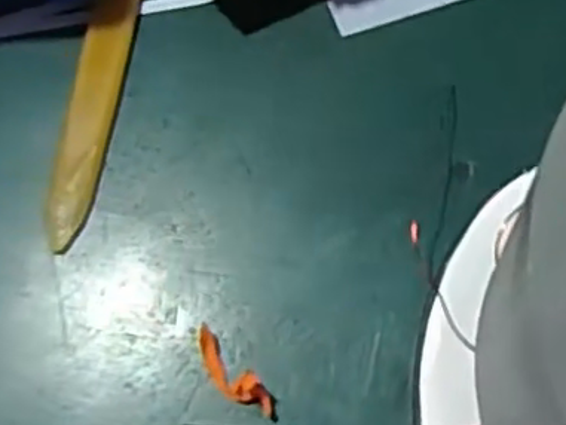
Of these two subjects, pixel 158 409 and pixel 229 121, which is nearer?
pixel 158 409

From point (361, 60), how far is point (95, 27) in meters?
0.117

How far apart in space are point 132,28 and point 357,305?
0.514 feet

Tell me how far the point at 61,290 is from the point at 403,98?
0.153m

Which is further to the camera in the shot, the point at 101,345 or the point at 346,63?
the point at 346,63

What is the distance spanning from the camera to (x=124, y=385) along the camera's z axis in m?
0.332

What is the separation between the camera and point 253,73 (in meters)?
0.378

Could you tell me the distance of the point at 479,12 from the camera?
37.7 centimetres

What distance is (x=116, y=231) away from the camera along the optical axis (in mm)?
353

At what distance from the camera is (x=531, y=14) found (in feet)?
1.230

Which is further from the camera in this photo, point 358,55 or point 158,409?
point 358,55

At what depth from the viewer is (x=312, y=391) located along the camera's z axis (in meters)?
0.328

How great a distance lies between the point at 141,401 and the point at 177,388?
1.3 centimetres

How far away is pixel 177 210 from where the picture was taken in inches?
14.12

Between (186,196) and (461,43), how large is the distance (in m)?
0.133

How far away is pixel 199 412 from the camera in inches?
12.90

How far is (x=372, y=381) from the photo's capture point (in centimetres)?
32.7

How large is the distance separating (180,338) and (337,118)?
4.21 inches

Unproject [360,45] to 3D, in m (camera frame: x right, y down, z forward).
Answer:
(0.033, -0.072, 0.376)

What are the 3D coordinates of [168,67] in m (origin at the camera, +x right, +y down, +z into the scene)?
(-0.049, -0.063, 0.384)

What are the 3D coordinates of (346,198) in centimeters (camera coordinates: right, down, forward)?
(2.5, -0.6, 35.2)
